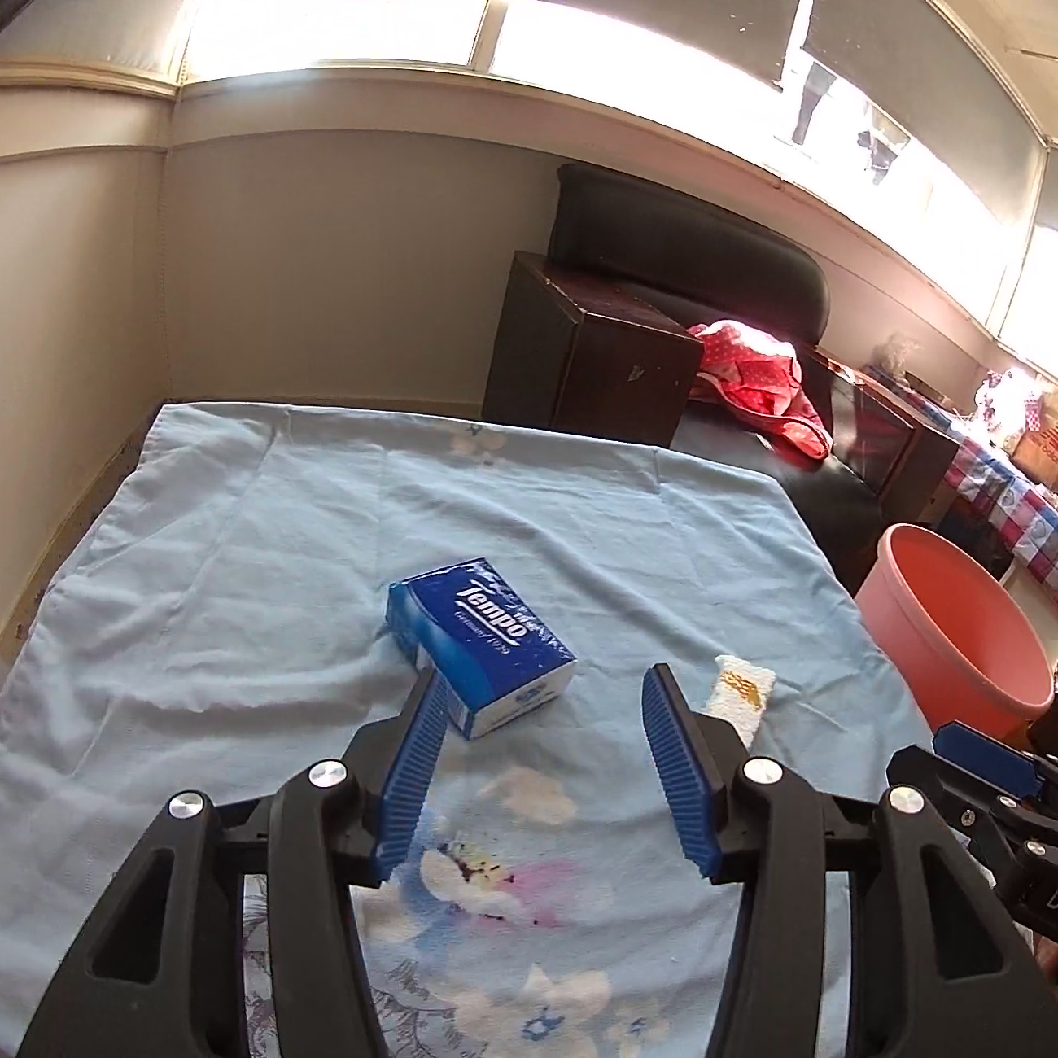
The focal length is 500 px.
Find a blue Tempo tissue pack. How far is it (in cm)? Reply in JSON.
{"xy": [460, 618], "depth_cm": 20.9}
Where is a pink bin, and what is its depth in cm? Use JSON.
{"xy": [943, 592], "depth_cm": 39.9}
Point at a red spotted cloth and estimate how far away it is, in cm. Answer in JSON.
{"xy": [749, 373], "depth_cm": 94.8}
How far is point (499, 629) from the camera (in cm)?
20.9
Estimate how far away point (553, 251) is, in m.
0.98
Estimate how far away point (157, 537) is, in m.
0.23
